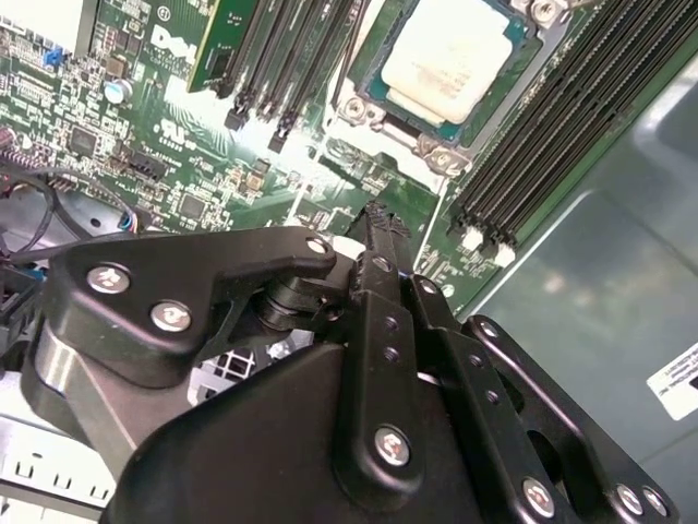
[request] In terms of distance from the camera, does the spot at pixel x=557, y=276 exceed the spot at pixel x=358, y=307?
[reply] Yes.
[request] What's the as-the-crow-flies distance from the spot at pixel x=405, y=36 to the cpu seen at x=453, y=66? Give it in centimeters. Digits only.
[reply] 2.3
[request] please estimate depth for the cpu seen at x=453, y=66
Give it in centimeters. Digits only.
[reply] 17.7
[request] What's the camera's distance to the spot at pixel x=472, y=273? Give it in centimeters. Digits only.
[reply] 24.4
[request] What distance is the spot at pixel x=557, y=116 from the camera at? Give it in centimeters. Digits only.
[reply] 19.2
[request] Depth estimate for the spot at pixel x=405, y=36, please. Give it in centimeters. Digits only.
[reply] 17.2
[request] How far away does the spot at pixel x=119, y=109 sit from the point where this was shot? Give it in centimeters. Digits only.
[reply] 19.9
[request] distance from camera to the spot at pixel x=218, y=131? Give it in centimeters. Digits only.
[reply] 20.3
